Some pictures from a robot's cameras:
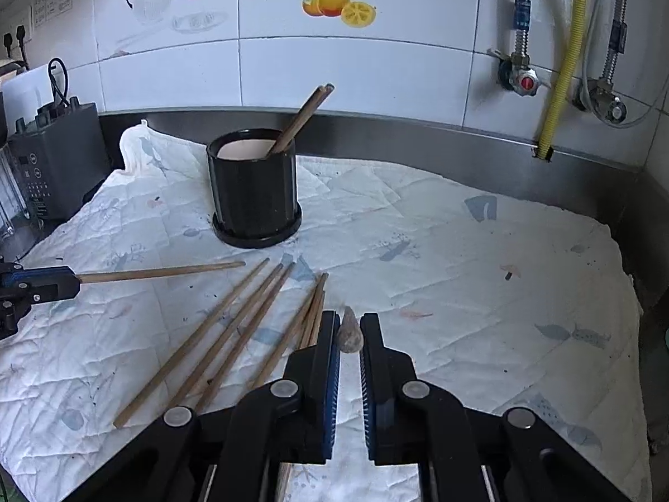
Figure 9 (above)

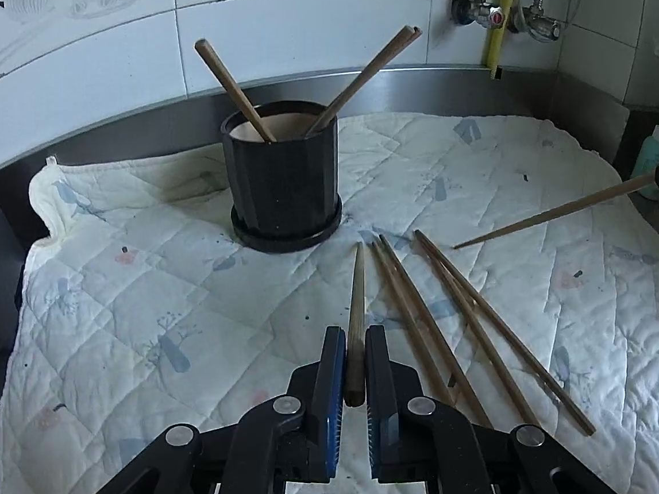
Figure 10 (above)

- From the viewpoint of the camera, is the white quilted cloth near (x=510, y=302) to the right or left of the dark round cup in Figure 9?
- Right.
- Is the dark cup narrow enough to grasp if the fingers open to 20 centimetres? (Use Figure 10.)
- Yes.
